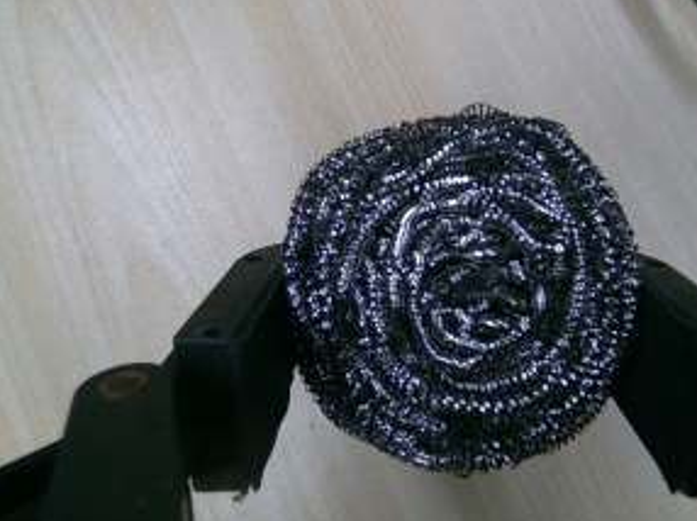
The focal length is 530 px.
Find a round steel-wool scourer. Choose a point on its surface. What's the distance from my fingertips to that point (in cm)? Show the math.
Where the fingertips would meet: at (435, 271), depth ≈ 11.2 cm
Round steel-wool scourer: at (461, 264), depth ≈ 6.4 cm
Forward = object depth - fingertip depth = 6.4 - 11.2 = -4.8 cm
Right of the fingertips ≈ -0.1 cm
Down from the fingertips ≈ -0.4 cm
Distance = √(forward² + right² + down²) = √((-4.8)² + (-0.1)² + (-0.4)²) = 4.8 cm
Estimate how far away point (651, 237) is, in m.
0.14
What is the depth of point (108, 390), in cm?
6.3
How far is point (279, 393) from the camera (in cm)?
8.1
